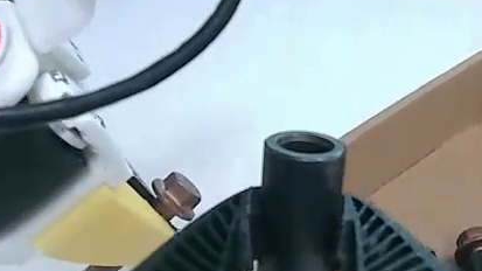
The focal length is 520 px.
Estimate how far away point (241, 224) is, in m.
0.12
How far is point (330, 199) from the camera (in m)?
0.12
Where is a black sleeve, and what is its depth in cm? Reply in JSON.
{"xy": [301, 208], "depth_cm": 11.8}
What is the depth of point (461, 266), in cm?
24.2
